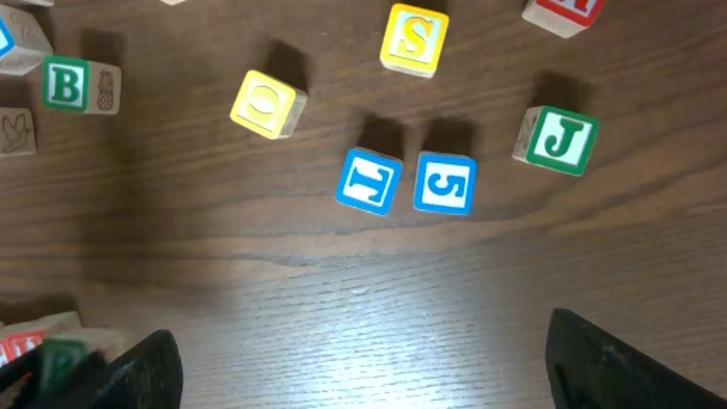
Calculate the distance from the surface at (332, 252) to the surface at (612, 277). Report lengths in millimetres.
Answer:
166 millimeters.
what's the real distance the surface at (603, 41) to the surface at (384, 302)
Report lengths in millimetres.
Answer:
196 millimeters.
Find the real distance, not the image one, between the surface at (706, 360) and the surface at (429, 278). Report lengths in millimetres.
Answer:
167 millimeters.
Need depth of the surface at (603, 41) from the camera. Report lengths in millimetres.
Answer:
250 millimeters.
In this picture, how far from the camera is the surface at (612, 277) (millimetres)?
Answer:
272 millimeters.
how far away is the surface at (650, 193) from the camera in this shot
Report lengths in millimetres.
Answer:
261 millimeters.
